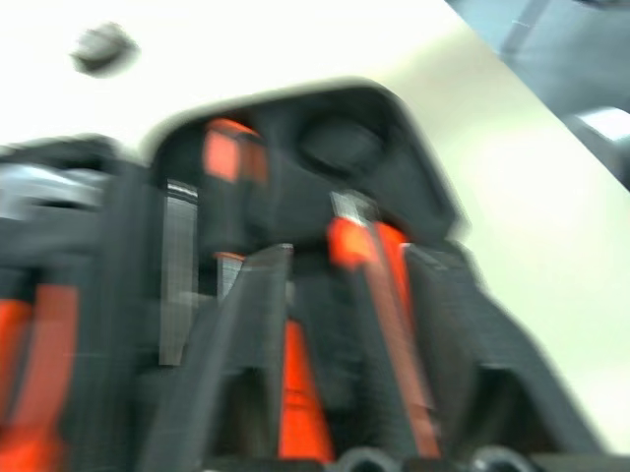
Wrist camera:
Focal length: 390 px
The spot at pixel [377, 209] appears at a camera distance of 139 millimeters.
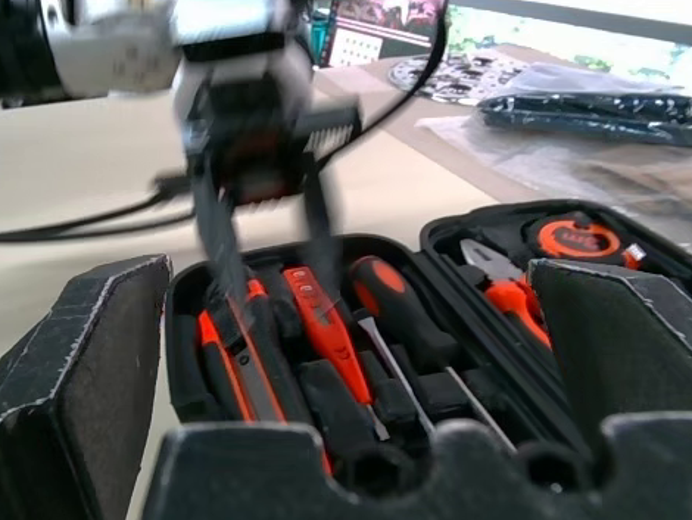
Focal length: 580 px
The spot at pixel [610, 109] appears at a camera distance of 533 millimeters.
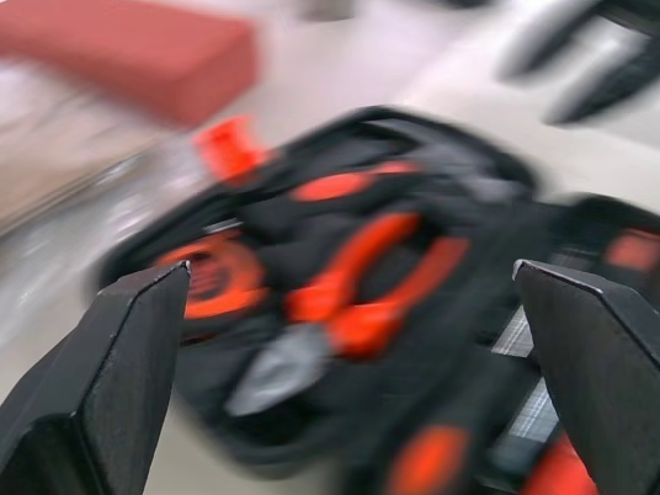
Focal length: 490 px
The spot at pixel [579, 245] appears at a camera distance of 255 millimeters.
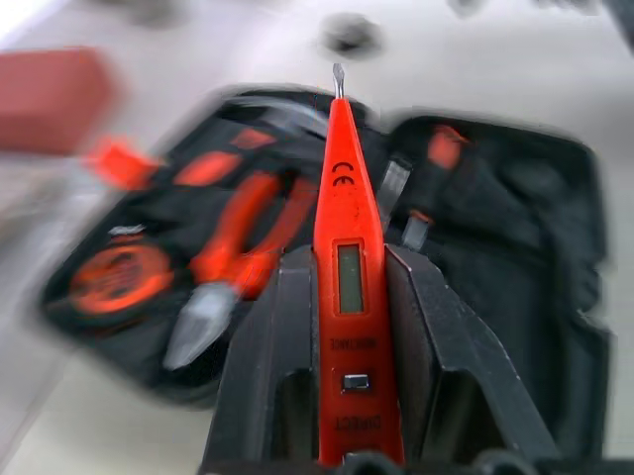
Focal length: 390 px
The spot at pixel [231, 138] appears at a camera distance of 284 millimeters.
